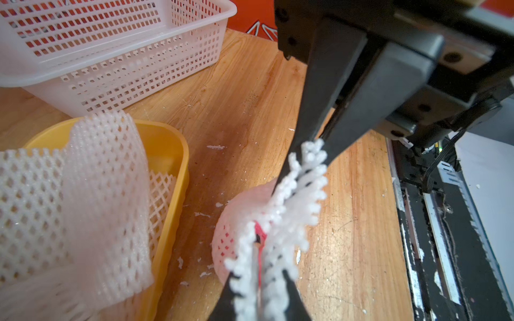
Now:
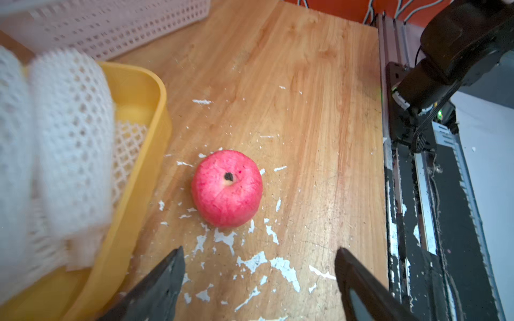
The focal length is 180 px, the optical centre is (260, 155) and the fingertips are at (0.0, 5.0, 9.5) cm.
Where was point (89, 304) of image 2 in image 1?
out of view
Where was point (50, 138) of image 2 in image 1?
[95, 202]
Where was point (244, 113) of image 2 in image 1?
[257, 157]
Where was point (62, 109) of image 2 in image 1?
[106, 169]
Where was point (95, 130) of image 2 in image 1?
[134, 189]
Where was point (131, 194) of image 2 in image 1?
[163, 255]
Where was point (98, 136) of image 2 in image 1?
[136, 195]
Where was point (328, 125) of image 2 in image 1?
[339, 167]
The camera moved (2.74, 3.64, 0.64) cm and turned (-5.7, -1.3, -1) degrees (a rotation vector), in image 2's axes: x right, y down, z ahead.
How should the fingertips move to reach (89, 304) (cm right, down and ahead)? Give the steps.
Same point in image 1: out of view, so can't triangulate
Estimated depth: about 12.0 cm
Right of the camera: about -11.4 cm
Down from the camera: about 9.4 cm
From the fingertips = (right, down, depth) - fingertips = (-11.4, 9.4, 12.0) - (0.0, 5.0, 9.5) = (-11.4, 4.4, 2.5) cm
Would the fingertips close on that exact spot? no
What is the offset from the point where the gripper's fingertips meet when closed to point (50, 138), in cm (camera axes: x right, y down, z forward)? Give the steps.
Same point in image 1: (95, 202)
Lens distortion: small, but non-square pixels can throw off triangulation
Estimated depth: about 12.4 cm
Right of the camera = (x - centre x) * depth / focal length = (50 - 260) * 12.4 / 180 = -14.5 cm
Down from the camera = (y - centre y) * depth / focal length = (138 - 155) * 12.4 / 180 = -1.2 cm
From the fingertips = (right, down, depth) - fingertips = (-14.5, -1.2, 12.4) - (0.0, 5.0, 9.5) = (-14.5, -6.2, 2.9) cm
Would the fingertips close on that exact spot? no
